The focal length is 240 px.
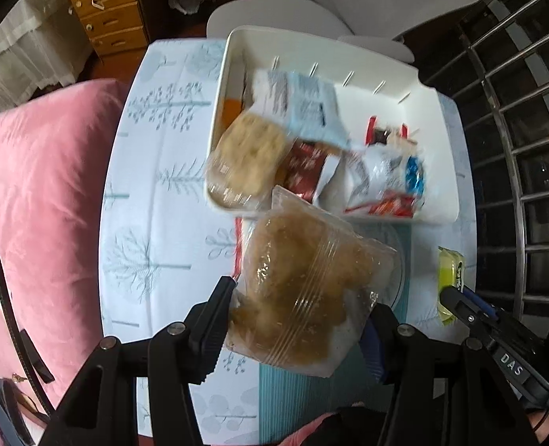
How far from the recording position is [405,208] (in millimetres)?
271

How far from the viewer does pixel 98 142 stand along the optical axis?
1.394ft

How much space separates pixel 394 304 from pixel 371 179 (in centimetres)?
19.3

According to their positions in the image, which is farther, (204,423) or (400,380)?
(204,423)

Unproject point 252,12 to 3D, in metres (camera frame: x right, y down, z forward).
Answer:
(-0.081, -0.656, 0.549)

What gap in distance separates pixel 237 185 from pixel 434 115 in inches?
13.12

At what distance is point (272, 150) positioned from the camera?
216mm

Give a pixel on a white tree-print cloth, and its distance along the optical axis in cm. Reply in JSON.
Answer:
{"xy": [162, 174], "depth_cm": 28.5}

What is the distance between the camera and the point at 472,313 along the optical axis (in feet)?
0.47

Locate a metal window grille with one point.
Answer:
[527,150]

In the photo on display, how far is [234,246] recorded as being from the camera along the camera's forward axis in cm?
29.3

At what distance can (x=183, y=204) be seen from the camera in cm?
28.7

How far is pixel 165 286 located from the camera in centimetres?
27.2

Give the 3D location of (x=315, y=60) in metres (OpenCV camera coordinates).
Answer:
(0.057, -0.240, 0.299)

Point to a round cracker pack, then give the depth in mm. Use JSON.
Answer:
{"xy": [246, 159], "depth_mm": 208}

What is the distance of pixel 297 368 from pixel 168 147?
295mm

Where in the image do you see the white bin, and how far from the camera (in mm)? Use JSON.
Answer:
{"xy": [434, 130], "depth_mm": 308}

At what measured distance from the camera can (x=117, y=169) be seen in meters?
0.27

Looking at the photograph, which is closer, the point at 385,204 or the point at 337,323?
the point at 337,323

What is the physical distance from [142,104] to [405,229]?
435mm

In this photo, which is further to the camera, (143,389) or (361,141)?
(361,141)
